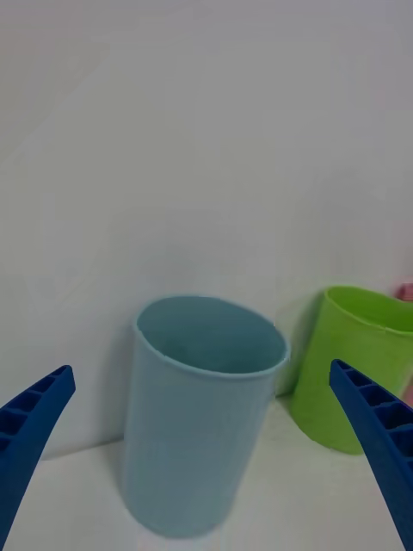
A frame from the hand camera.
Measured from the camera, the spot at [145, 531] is 36.7 cm away.
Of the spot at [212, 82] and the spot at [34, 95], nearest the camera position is the spot at [34, 95].
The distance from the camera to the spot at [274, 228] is 47.3 cm.
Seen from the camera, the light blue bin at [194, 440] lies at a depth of 31.7 cm.
